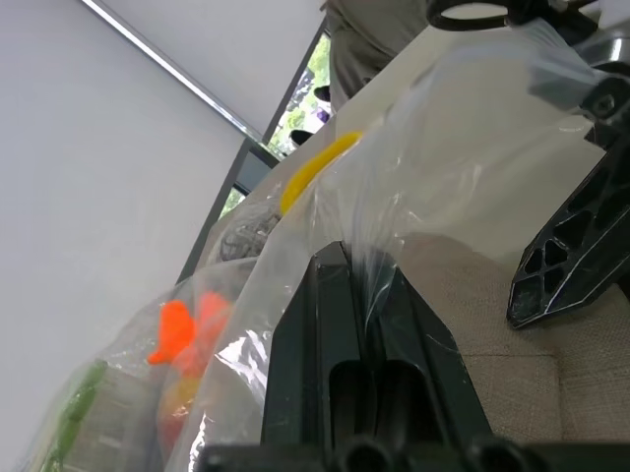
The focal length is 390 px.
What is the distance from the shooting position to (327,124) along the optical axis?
651mm

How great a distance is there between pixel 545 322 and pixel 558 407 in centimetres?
2.8

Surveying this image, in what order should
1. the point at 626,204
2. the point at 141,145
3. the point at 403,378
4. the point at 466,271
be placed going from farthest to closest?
the point at 141,145 → the point at 466,271 → the point at 626,204 → the point at 403,378

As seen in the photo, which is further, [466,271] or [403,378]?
[466,271]

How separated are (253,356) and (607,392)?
106 millimetres

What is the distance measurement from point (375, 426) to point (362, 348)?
0.01 metres

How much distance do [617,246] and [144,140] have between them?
933mm

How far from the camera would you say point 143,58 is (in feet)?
3.23

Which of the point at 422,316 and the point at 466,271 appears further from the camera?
the point at 466,271

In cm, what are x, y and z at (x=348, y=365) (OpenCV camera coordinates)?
(0.6, 2.1, 6.2)

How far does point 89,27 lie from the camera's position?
91.8 cm

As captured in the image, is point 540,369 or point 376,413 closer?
point 376,413

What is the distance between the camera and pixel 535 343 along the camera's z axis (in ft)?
0.43

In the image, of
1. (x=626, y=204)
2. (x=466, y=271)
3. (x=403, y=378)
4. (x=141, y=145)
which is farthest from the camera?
(x=141, y=145)

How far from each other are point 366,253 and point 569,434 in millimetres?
86

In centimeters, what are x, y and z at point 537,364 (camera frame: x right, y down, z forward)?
(7.3, 4.2, 12.6)

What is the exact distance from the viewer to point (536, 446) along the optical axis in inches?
1.90

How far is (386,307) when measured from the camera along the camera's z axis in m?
0.07

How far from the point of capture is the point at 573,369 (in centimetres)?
12.1

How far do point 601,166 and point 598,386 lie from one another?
66mm

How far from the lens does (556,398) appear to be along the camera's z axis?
0.12m

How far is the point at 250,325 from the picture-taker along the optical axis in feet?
0.42

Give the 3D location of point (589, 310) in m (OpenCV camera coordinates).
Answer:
(0.093, 0.025, 0.130)
